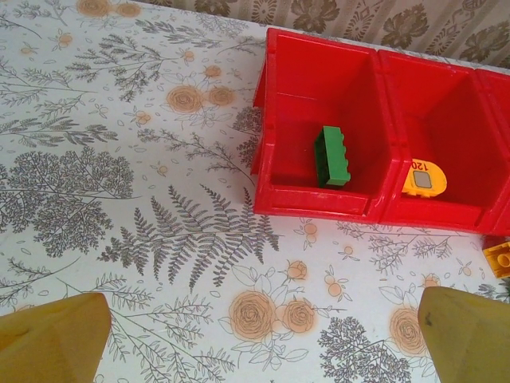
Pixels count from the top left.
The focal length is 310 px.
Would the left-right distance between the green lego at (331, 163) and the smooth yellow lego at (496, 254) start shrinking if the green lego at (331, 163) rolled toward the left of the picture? no
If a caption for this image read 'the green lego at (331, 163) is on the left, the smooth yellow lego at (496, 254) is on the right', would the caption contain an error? no
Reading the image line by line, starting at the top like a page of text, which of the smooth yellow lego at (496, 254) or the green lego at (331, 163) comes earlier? the green lego
